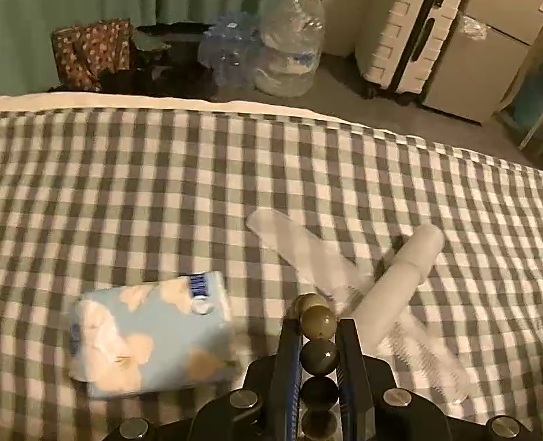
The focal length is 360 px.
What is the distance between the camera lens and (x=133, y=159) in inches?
9.04

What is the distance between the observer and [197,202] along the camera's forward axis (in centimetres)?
22.1

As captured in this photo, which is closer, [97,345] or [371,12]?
[97,345]

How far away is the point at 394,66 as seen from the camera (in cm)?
136.0

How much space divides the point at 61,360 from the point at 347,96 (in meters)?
1.525

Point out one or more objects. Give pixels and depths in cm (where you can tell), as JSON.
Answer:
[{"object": "white tube", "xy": [402, 287], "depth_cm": 19.5}, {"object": "floral tissue pack", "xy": [150, 336], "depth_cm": 16.2}, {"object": "water jug", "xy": [292, 41]}, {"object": "small fridge", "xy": [492, 41], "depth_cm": 118.0}, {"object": "white suitcase", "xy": [411, 29], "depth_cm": 121.6}]

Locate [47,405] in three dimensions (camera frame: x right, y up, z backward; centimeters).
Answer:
(-12.2, -9.4, -14.2)

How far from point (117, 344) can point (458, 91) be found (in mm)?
1703

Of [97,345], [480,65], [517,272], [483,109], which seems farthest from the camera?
[483,109]

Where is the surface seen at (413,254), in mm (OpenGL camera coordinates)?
(88, -21, -209)

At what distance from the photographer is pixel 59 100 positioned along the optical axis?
0.849 feet

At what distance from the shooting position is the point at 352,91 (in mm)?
1512

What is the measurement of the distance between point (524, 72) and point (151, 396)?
215.6 centimetres

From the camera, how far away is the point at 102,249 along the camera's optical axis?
0.196 metres

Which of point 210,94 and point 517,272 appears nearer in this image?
point 517,272

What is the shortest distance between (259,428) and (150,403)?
0.364 feet

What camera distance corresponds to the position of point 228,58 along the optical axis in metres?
1.288

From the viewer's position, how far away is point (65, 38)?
3.564 ft
